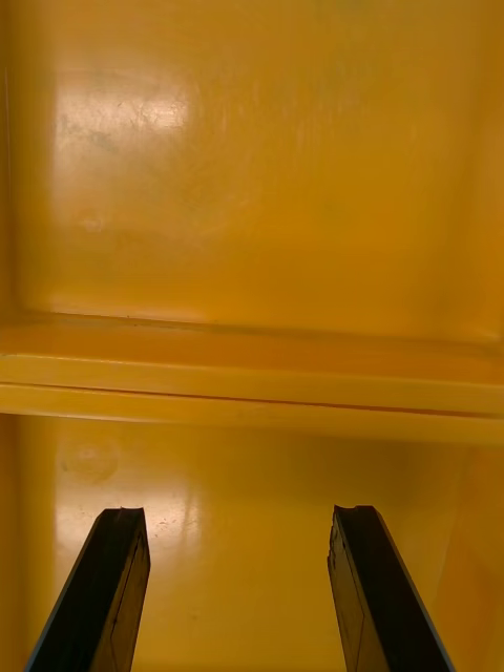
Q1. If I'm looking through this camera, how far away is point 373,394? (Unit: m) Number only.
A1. 0.196

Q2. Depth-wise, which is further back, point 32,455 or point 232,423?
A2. point 32,455

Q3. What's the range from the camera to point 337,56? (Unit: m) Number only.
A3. 0.220

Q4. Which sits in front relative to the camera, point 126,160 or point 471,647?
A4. point 126,160

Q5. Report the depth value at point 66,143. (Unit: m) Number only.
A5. 0.227

